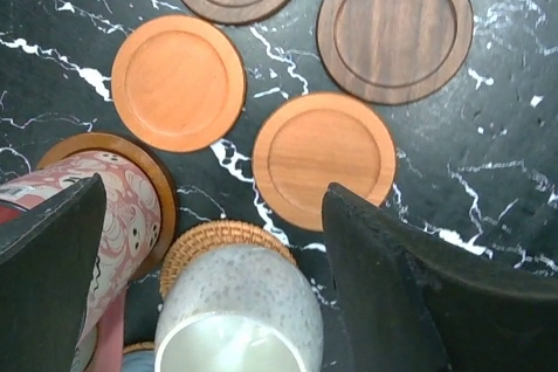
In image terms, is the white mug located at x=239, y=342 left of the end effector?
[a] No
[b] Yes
[a] No
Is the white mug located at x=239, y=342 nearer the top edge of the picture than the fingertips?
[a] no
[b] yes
[a] no
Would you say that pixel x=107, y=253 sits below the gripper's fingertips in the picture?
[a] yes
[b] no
[a] yes
